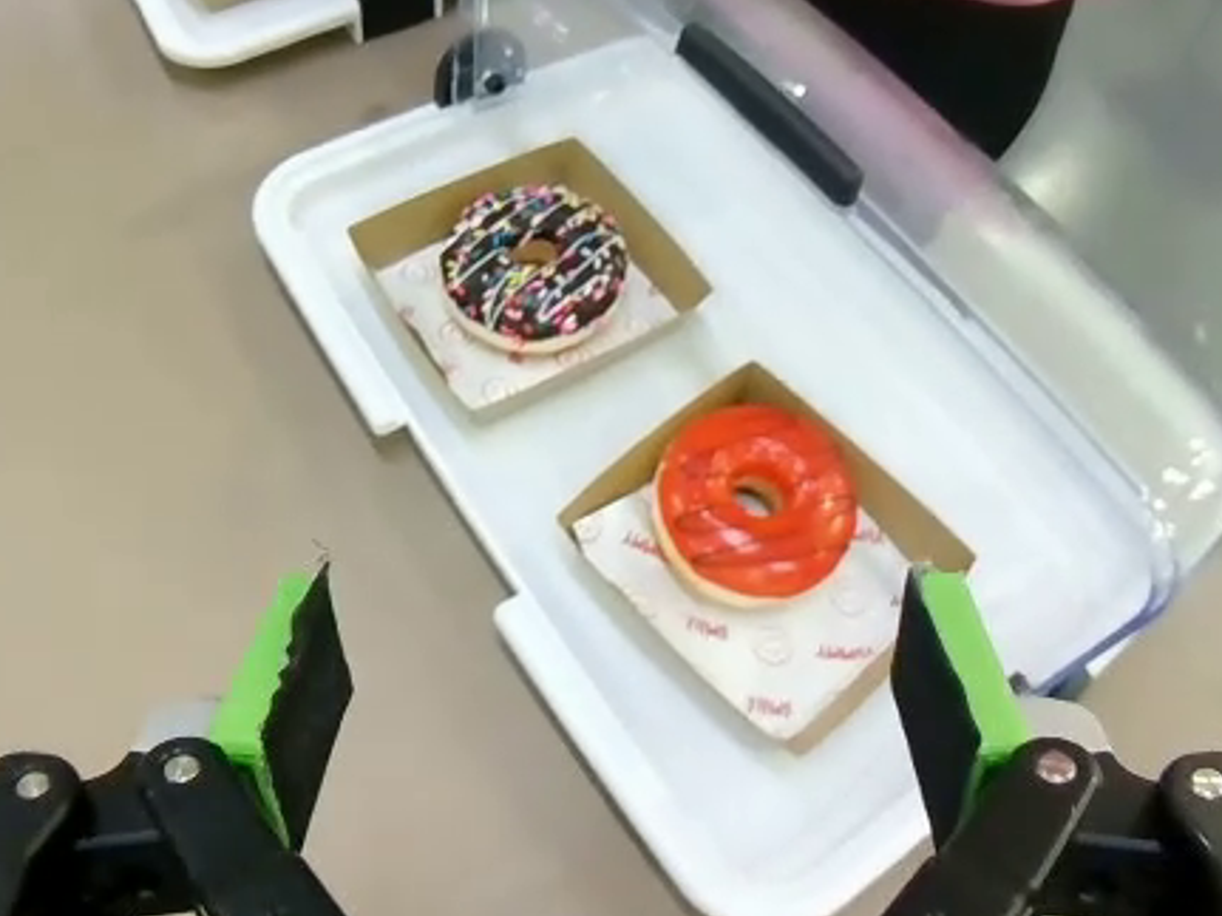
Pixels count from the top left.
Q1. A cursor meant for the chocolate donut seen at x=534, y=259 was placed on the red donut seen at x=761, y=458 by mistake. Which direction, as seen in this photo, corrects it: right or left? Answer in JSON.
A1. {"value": "left"}

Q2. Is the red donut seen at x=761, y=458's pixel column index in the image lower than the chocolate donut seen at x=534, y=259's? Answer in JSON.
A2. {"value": "no"}

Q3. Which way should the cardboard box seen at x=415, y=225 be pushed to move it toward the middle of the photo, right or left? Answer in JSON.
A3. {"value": "right"}

